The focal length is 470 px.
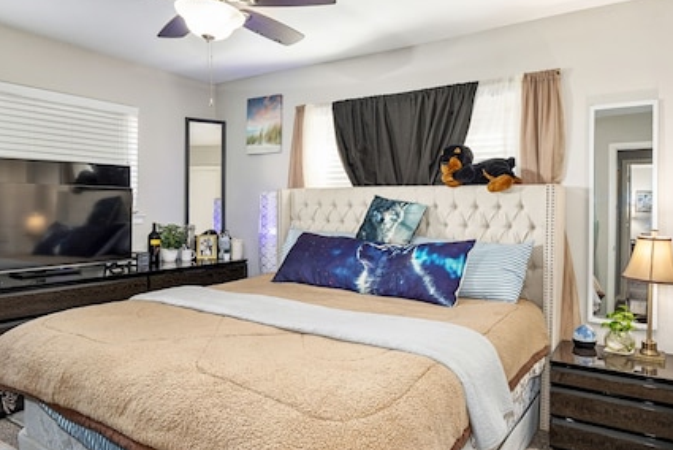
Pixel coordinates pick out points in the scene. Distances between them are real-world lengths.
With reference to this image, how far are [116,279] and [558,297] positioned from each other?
10.2 feet

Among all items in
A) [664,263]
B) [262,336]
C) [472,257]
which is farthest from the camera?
[472,257]

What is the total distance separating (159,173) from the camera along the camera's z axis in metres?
4.56

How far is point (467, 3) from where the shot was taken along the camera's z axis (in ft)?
9.30

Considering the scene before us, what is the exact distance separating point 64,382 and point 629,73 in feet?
10.7

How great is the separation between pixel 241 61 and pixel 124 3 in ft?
3.97

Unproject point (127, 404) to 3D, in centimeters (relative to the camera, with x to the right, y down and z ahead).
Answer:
(-63, 55, 154)

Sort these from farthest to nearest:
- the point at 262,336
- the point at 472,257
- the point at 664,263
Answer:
the point at 472,257 > the point at 664,263 > the point at 262,336

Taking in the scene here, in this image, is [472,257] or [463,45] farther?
[463,45]

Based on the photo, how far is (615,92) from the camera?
276 centimetres

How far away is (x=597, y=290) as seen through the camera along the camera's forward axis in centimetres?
286

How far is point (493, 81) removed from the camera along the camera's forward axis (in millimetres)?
3218

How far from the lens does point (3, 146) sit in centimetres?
366

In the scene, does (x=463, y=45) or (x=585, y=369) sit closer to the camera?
(x=585, y=369)

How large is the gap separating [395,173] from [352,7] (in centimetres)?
128

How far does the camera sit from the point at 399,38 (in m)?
3.48

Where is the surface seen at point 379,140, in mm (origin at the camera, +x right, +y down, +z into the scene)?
(354, -688, 3764)

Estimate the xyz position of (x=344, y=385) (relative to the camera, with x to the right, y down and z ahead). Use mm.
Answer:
(29, 473, 1427)

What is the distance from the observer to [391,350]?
5.69ft

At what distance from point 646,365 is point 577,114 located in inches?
60.1

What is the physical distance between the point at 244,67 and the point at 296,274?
7.10ft

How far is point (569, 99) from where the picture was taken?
291cm

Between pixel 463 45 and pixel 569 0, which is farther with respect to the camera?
pixel 463 45
